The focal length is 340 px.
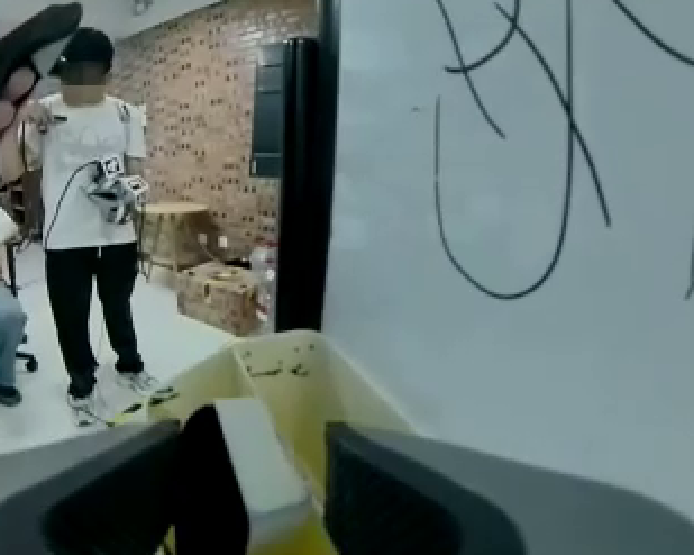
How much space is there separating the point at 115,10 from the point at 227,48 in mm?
1478

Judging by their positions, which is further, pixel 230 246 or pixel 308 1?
pixel 230 246

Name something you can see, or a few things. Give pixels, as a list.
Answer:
- eraser (212, 502)

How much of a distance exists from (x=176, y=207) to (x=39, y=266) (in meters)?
1.843

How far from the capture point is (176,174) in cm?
272.4

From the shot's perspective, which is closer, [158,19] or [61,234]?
[61,234]

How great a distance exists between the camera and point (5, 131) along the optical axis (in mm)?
116

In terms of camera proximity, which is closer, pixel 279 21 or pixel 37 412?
pixel 37 412

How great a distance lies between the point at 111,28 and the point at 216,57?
1377mm

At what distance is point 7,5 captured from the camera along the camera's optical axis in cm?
133.8

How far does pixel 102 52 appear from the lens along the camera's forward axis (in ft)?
2.712

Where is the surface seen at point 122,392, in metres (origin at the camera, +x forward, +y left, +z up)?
(1.355, 1.040, -0.579)

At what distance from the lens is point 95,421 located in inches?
45.26

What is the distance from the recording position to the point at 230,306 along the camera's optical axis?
1.976 meters

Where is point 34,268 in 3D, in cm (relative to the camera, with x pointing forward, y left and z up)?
(251.9, 312.4, 4.1)

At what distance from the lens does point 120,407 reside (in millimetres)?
1265

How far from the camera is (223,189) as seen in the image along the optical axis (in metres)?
2.598

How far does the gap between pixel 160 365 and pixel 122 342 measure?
1.308 feet
